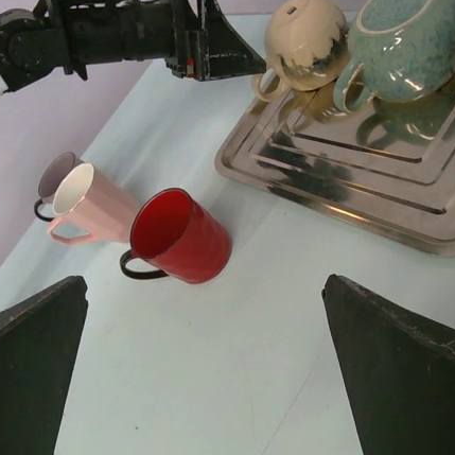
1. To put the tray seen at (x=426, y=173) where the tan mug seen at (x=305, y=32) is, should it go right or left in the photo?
left
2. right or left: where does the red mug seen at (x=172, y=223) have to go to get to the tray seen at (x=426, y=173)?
right
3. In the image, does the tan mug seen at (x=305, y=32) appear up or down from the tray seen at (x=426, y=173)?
up
